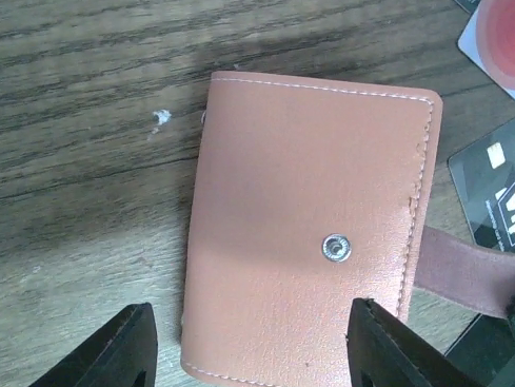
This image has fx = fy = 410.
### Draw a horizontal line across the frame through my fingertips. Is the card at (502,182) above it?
Yes.

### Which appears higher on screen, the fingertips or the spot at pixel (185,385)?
The fingertips are higher in the photo.

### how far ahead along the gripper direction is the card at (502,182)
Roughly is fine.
Along the tool axis, the card at (502,182) sits beyond the tool tip by 107 mm.

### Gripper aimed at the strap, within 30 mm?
no

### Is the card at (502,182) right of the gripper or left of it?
Measured against the claw, the card at (502,182) lies right.

